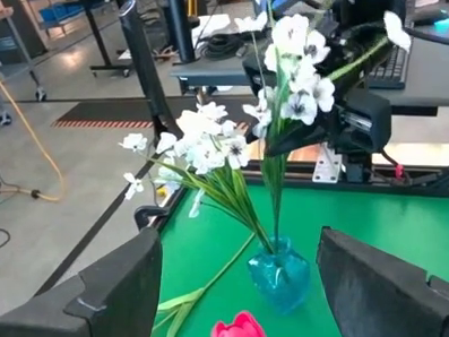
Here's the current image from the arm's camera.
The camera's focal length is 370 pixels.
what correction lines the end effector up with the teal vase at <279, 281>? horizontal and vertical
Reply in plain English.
Along its own axes, the gripper should go toward the teal vase at <279, 281> by 8.5 cm to the right and 24.5 cm down.
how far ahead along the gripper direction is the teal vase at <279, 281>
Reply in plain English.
Projected onto the approach axis, the distance from the fingertips to the teal vase at <279, 281> comes to 32.6 cm.
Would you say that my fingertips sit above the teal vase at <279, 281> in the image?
Yes.
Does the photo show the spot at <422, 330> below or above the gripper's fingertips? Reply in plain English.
In the photo, the spot at <422, 330> is below the gripper's fingertips.
